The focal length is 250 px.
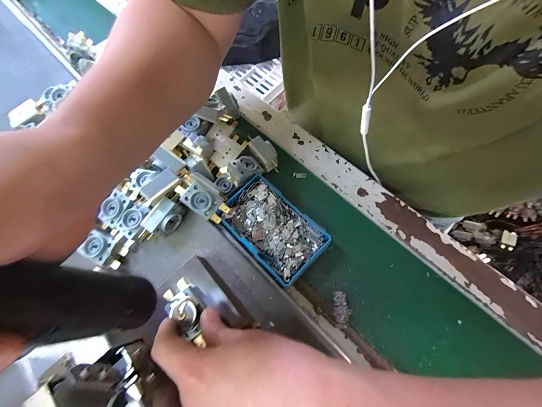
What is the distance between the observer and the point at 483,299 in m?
0.242

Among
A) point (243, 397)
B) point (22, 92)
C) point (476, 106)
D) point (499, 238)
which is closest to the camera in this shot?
point (243, 397)

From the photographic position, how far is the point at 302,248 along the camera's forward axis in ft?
0.890

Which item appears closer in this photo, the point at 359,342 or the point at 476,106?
the point at 476,106

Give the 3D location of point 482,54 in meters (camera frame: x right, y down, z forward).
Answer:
(0.135, -0.095, 0.159)

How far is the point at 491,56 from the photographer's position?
15.8 centimetres

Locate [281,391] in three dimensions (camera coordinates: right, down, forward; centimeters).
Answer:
(0.5, 9.3, 12.3)

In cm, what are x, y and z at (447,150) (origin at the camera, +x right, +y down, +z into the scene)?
(17.2, -5.1, 24.4)

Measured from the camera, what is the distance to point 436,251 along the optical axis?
0.265 metres

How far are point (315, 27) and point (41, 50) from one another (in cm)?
46.1

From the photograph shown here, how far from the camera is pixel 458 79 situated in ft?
0.592

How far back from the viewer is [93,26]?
540 mm

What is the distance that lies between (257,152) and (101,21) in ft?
1.798

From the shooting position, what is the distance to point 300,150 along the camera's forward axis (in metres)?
0.324

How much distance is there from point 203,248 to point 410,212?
23.4 cm

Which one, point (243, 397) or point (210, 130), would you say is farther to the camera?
point (210, 130)

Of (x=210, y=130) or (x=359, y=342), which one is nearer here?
(x=359, y=342)

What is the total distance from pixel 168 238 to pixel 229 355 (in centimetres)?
16.7

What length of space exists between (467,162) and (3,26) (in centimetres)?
72.7

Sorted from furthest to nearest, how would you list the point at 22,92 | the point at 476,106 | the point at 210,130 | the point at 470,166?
the point at 22,92 → the point at 210,130 → the point at 470,166 → the point at 476,106

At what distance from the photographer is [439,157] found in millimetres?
255

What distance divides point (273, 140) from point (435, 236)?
0.726 ft

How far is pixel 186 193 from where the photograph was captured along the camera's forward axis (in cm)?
26.3
